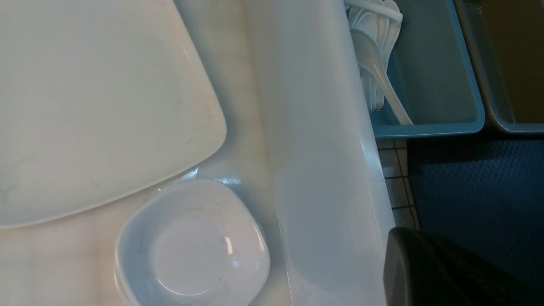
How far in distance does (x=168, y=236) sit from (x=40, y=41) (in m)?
0.222

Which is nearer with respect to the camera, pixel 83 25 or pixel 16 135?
pixel 16 135

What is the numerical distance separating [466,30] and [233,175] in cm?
36.0

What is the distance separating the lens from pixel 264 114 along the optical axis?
0.444m

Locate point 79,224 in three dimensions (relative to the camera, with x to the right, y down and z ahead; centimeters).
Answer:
(-17.1, 5.9, 34.0)

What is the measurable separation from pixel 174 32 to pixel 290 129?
0.169m

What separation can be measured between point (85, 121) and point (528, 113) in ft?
2.142

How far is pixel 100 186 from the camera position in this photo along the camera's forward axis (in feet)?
1.162

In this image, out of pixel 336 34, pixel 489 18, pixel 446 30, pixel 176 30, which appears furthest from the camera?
pixel 489 18

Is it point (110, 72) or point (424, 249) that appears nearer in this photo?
point (424, 249)

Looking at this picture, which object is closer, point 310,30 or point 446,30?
point 310,30

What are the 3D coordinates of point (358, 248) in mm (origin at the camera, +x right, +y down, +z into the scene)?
(70, 75, 317)

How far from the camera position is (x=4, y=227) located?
308mm

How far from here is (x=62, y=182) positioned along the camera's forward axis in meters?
0.343

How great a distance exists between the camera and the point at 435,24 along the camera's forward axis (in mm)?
517

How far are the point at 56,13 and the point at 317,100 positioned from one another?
0.269m

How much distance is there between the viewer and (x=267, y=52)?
43.0cm

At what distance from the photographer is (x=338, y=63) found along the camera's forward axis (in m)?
0.332

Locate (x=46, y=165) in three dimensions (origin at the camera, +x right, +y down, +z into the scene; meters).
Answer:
(-0.201, 0.006, 0.341)

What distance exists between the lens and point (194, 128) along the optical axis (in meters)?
0.405

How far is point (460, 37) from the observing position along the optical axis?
0.496m

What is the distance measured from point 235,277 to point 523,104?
0.562 metres

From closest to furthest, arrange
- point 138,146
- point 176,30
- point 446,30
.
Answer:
point 138,146
point 176,30
point 446,30
